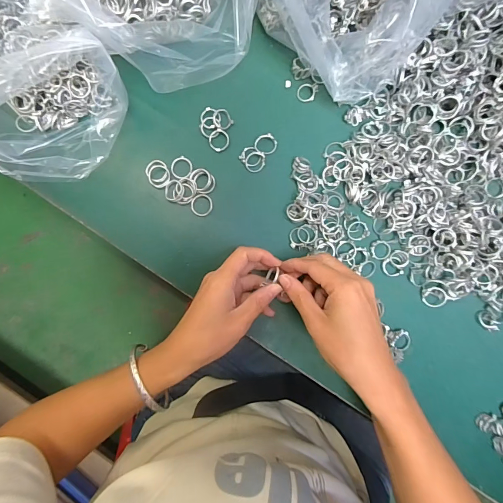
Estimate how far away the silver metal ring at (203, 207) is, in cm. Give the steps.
Edges: (201, 194), (201, 217)
Actual span ~ 2.4 cm
Span in the image = 217 - 194 = 23 px
Focal length ~ 340 px
Depth = focal length * actual span / span in the image = 340 * 2.4 / 23 = 35.5 cm
